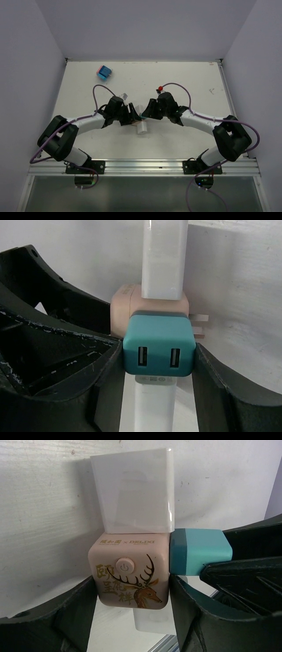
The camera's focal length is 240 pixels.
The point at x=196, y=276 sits 0.20 m from the camera.
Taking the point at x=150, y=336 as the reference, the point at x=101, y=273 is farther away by 0.16 m.
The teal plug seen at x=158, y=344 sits 0.13 m from the camera.
